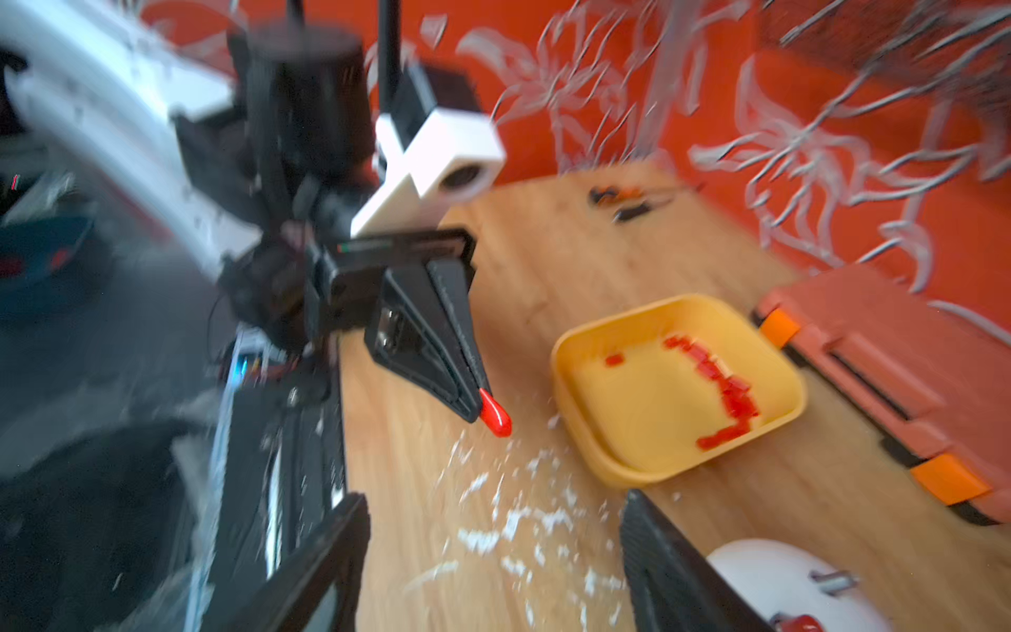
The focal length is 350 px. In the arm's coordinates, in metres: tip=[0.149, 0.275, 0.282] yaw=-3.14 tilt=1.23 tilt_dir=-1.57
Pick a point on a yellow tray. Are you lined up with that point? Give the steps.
Yellow tray: pixel (637, 409)
Spot straight below the gripper: (494, 621)
Gap right in the image ~ 0.166 m
Gap up in the image ~ 0.182 m
Image right, in the arm's axes = (cos(yaw), sin(yaw)) = (cos(-3.14), sin(-3.14)) = (-1.000, -0.002)
Image up, in the arm's axes = (-sin(yaw), cos(yaw)) = (0.002, -1.000)
Move = gap right * image right + gap up * image up = 0.166 * (-1.000, -0.002) + 0.182 * (0.002, -1.000) = (-0.166, -0.182) m
Target = tip + move = (0.149, 0.275) + (-0.166, -0.182) = (-0.017, 0.093) m
Length of the move = sqrt((-0.166)**2 + (-0.182)**2) = 0.246 m
Lined up (within 0.02 m)? 0.246 >= 0.02, so no
